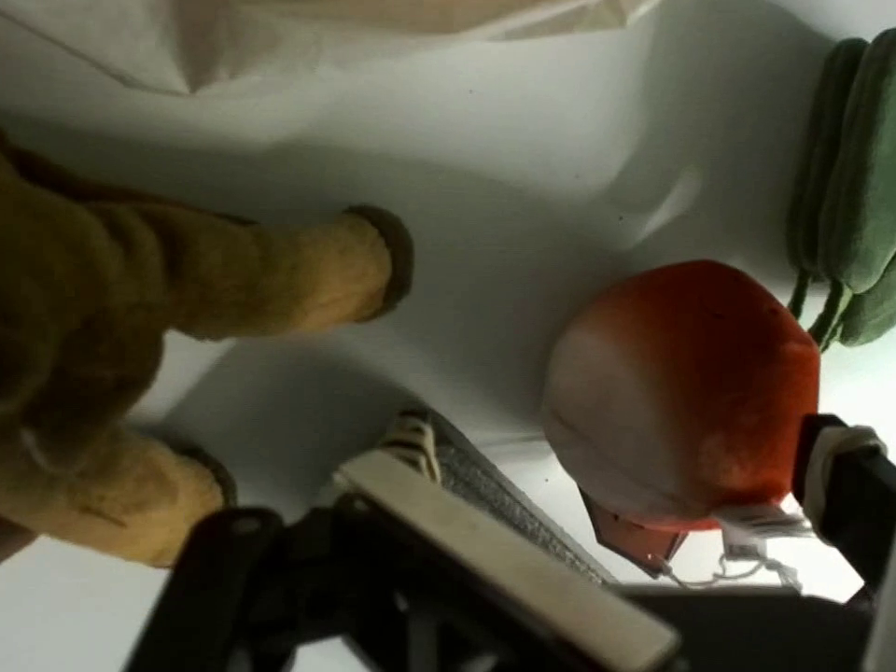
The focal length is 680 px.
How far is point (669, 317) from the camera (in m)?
0.18
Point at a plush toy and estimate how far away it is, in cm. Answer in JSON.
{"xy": [54, 264], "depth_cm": 10.8}
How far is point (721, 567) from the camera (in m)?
0.28
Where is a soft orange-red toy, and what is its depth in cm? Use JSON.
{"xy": [684, 360], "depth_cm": 17.7}
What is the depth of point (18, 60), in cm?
16.3
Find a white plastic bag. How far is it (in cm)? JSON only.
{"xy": [174, 45], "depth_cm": 16.9}
